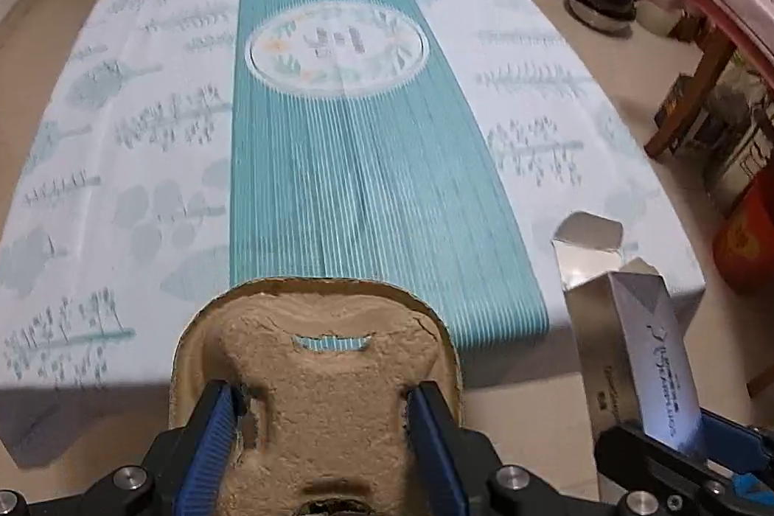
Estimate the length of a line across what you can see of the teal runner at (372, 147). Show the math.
True size ≈ 22.8 cm
Edge pixels: (232, 147), (486, 147)
Apparent size = 486 − 232 = 254 px
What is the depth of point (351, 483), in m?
0.108
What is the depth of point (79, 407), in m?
0.323
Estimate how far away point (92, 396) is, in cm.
30.9
